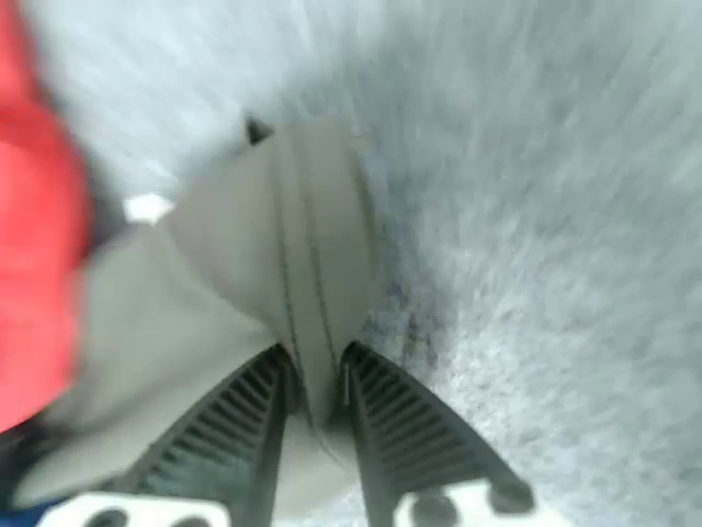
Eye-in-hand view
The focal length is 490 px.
Which of the grey shirt at pixel (264, 275) or the spot at (146, 126) is the shorter distance from the camera?
Answer:
grey shirt at pixel (264, 275)
Which of the red shirt at pixel (38, 220) or the spot at (430, 512) is the shorter distance from the camera?
Answer:
spot at (430, 512)
Which of the spot at (555, 482) or the spot at (129, 348) is the shorter distance from the camera?
Answer:
spot at (129, 348)
Estimate how far from the lens the spot at (256, 104) is. [cm] Round it.
Answer:
17
Give the depth of the spot at (572, 288) relative to the camera. [cm] Round it.
Answer:
17
How far is the spot at (44, 107) from me, looking through this camera? [cm] Round it.
Answer:
18
Estimate, in the real 3D scene, the distance from the spot at (44, 107) to the red shirt at pixel (38, 220). [cm] Round it.
Answer:
4
How much is the distance from the grey shirt at pixel (264, 275) to the spot at (555, 482)? [cm] Round it.
Answer:
14
